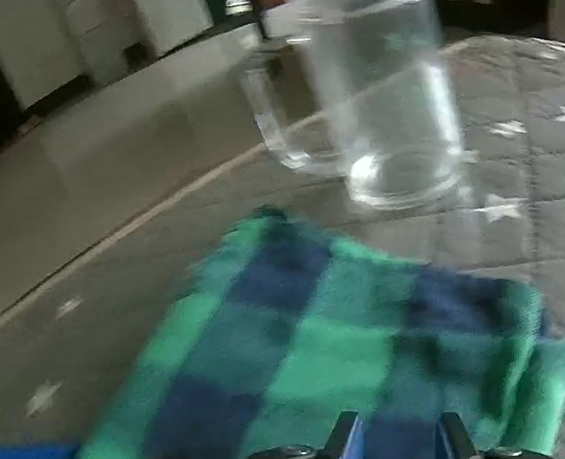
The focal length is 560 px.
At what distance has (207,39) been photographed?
4222mm

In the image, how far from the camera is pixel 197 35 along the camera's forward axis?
4280 mm

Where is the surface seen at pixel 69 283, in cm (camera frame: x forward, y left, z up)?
(42.4, 17.2, -3.9)

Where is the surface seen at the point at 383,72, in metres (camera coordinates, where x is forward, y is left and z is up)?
(0.300, -0.053, 0.088)

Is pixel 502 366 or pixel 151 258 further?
pixel 151 258

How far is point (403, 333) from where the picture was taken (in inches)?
8.51

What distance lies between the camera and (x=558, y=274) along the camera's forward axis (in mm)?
249

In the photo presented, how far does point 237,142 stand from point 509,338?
225.8 cm

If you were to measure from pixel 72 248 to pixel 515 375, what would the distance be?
2.254 meters

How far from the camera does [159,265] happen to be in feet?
1.282

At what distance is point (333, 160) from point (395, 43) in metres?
0.140

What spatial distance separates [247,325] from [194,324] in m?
0.024

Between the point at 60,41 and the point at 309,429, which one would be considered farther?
the point at 60,41

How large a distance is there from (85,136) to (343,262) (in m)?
3.438

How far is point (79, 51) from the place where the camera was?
4.258 meters

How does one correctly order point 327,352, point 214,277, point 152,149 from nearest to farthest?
point 327,352 < point 214,277 < point 152,149

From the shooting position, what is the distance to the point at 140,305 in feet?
1.181

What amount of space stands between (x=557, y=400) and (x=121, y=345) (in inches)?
10.07

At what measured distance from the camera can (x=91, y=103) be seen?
13.182 ft

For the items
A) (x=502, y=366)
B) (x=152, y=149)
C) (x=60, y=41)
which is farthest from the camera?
(x=60, y=41)

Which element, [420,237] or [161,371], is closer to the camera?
[161,371]

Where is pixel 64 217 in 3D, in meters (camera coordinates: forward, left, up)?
(2.504, 1.030, 0.075)

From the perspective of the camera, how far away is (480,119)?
0.395m
